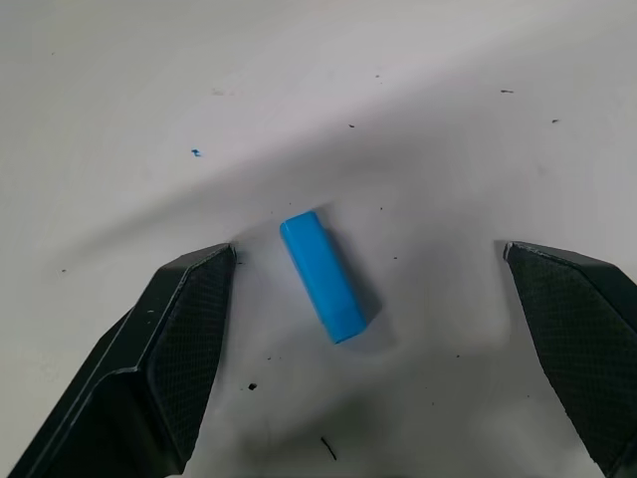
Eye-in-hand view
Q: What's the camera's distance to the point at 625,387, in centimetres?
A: The point at 625,387 sits about 6.2 centimetres away.
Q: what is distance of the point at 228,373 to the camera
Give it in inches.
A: It's roughly 3.8 inches from the lens.
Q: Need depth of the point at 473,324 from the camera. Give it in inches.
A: The camera is 3.9 inches from the point at 473,324.
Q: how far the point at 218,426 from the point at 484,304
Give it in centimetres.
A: Best guess: 7.3 centimetres.
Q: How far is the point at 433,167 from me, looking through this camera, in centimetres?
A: Its depth is about 11.8 centimetres.
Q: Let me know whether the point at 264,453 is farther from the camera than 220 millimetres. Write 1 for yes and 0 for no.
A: 0
